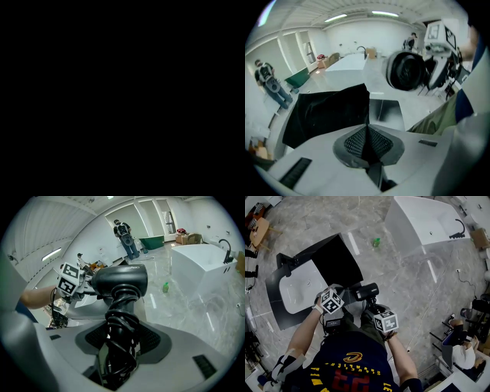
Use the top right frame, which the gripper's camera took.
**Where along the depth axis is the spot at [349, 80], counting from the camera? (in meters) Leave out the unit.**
1.033

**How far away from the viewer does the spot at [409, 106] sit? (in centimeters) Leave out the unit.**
114.1

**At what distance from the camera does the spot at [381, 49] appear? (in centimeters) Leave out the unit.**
355.1

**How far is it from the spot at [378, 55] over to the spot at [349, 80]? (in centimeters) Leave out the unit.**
384.7

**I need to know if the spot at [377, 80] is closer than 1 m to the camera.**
nope

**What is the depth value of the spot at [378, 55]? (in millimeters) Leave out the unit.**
3577

